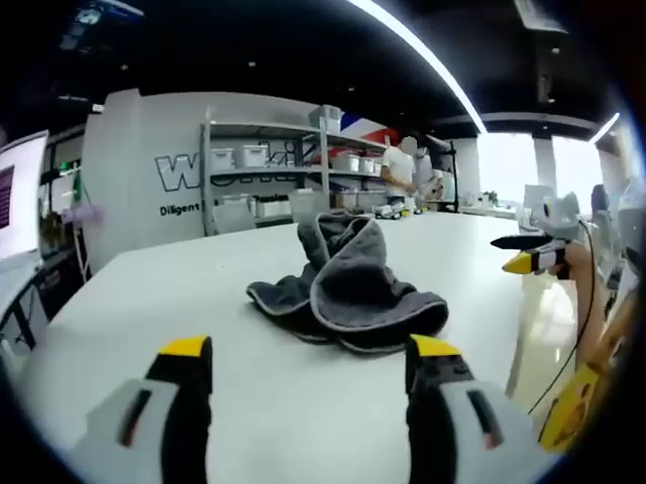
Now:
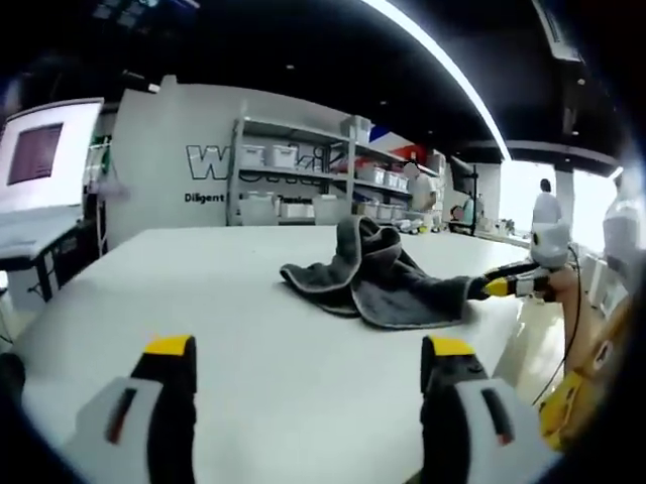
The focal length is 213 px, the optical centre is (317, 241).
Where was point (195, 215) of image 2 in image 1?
[172, 227]
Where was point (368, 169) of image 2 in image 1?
[343, 158]
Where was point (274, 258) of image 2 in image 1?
[243, 272]
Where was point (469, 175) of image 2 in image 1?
[447, 152]
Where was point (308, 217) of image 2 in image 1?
[285, 214]
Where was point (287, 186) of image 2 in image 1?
[261, 185]
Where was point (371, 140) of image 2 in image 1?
[343, 128]
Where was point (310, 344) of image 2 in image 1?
[278, 385]
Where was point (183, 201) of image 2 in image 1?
[158, 215]
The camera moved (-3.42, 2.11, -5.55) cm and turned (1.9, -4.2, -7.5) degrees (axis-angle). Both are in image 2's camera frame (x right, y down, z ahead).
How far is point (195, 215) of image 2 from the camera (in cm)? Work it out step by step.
Match in image 1: (172, 227)
Lens distortion: too large to triangulate
Estimated depth ≈ 238.5 cm
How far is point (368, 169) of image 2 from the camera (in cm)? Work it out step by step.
Match in image 1: (343, 158)
Lens distortion: small
Without the rotation = (343, 158) rotated by (-1.9, 4.2, 7.5) degrees = (369, 170)
Parallax in x = 369 − 368 = 1 px, too small to triangulate
Estimated depth ≈ 314.4 cm
